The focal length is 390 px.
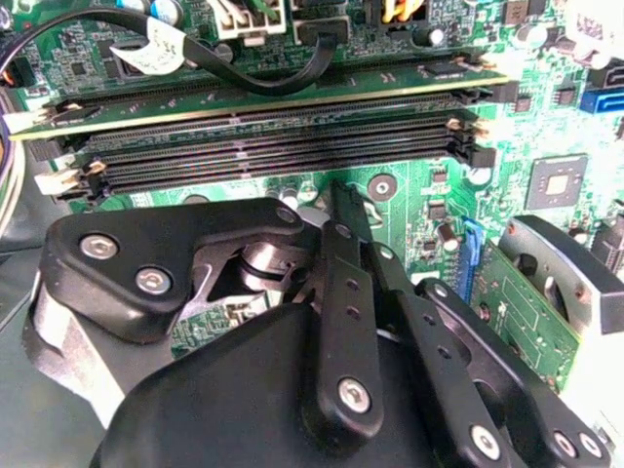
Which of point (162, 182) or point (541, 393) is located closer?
point (541, 393)

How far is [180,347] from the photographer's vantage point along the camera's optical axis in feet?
0.65

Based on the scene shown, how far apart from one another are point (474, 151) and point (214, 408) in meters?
0.11

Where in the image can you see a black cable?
(261, 85)

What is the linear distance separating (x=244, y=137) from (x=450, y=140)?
7.5cm

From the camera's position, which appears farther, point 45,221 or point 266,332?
point 45,221

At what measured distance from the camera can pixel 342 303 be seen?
86 millimetres

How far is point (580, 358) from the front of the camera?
0.11 meters

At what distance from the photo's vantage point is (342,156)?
5.63 inches

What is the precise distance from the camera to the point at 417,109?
14.0 cm

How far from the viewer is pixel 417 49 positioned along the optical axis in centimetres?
13.1

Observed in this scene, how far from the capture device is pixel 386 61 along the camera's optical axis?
0.421 feet

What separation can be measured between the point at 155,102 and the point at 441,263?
0.13 m

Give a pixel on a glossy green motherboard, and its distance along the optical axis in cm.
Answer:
[409,194], 15.9 cm

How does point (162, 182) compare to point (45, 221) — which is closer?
point (162, 182)

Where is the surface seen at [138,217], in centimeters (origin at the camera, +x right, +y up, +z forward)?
(-3.7, 0.3, 8.4)

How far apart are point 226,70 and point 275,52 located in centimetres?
3.0

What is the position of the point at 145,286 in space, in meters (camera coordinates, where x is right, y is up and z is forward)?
(-0.030, -0.010, 0.069)

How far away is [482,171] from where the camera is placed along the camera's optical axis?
0.15 meters
